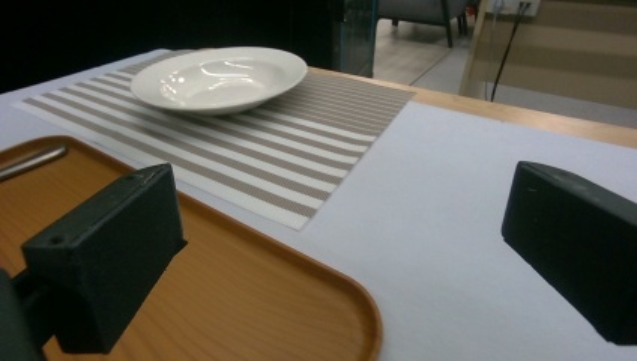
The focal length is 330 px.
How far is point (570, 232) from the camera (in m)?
0.072
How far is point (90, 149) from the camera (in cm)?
30.9
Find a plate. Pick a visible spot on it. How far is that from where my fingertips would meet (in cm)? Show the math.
Where the fingertips would meet: pixel (343, 199), depth ≈ 11.2 cm
Plate: pixel (215, 81), depth ≈ 45.5 cm
Ahead = object depth - fingertip depth = 45.5 - 11.2 = 34.3 cm
Right of the fingertips ≈ -15.2 cm
Down from the fingertips ≈ -14.4 cm
Total distance = sqrt(ahead^2 + right^2 + down^2) = sqrt(34.3^2 + (-15.2)^2 + (-14.4)^2) = 40.2 cm
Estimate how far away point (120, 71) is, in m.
0.521
